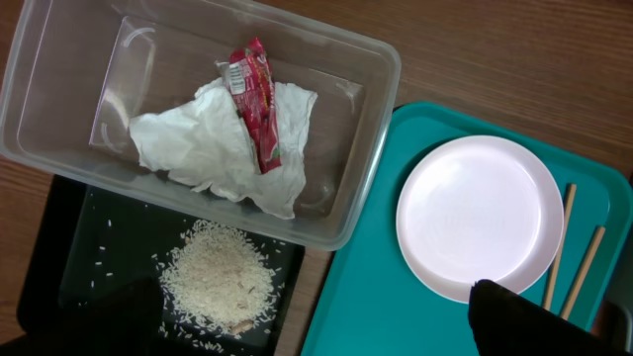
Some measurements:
- Which is at a greater distance from the camera, point (450, 32) or point (298, 40)? Return JSON.
- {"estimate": "point (450, 32)"}
- Along the viewing direction, how far away is the wrapper near (255, 99) (inches)? Return JSON.
- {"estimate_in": 13.5}
- What's the distance from my viewpoint to the black tray near (59, 237) (inches)? Return JSON.
- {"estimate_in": 14.0}
- what depth is point (488, 118) at
Use inches. Return JSON.
- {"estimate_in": 14.7}
- How much more distant from the viewpoint is point (197, 242) than point (221, 203) (inches)? Return JSON.
- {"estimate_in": 2.0}
- please estimate depth for point (466, 138)
Use inches. Return JSON.
- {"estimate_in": 13.9}
